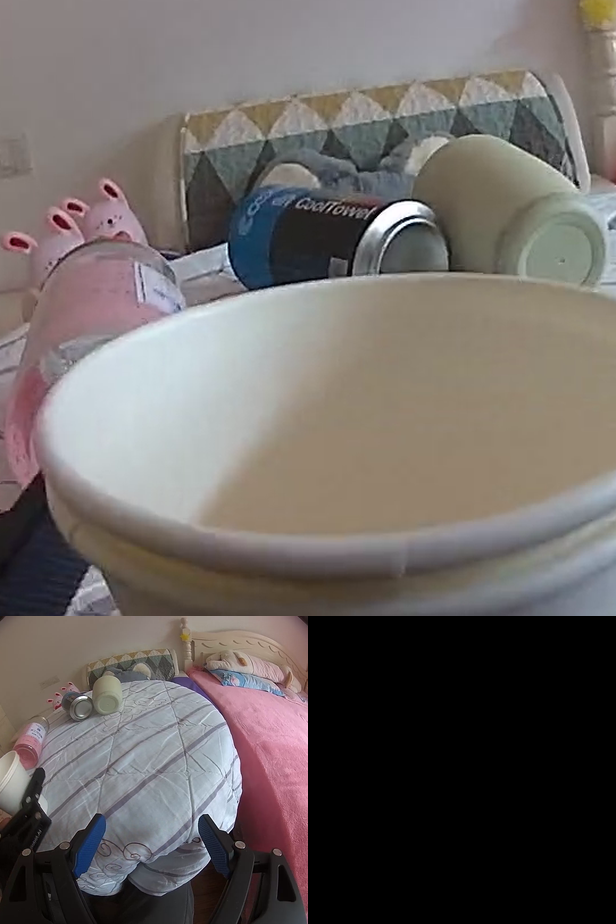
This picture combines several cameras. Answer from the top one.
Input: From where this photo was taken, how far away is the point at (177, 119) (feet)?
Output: around 4.1 feet
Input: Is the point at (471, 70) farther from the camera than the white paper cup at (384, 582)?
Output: yes
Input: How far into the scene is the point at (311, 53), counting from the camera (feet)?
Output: around 4.2 feet
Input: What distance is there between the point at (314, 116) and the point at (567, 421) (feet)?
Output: around 3.8 feet
